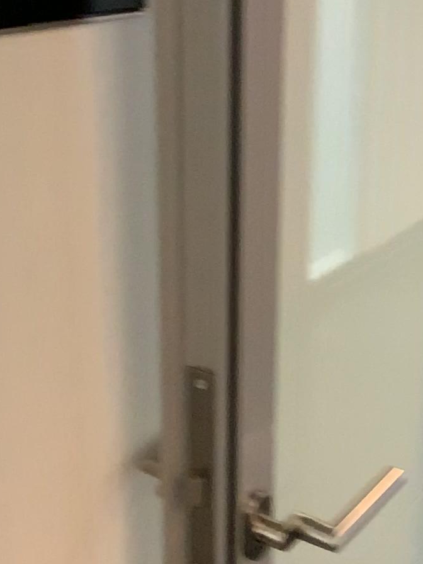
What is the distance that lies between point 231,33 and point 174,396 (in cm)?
37

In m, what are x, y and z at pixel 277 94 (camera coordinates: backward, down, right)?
(-0.85, -0.16, 0.06)

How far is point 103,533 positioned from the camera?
1.02m

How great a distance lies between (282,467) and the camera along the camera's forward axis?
1.29 m

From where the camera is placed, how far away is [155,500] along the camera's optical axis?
1.15 metres

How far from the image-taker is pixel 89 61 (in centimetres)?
85

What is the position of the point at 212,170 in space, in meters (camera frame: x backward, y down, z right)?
(-0.81, -0.09, 0.00)

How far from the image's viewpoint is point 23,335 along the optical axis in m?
0.88

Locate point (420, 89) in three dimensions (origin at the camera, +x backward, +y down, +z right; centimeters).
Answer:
(-131, -26, 28)

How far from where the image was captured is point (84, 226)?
916 millimetres

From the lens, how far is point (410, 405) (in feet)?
5.00

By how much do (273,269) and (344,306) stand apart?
0.71 ft

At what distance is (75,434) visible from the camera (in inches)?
38.7

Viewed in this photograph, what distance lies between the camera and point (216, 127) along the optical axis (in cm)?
80
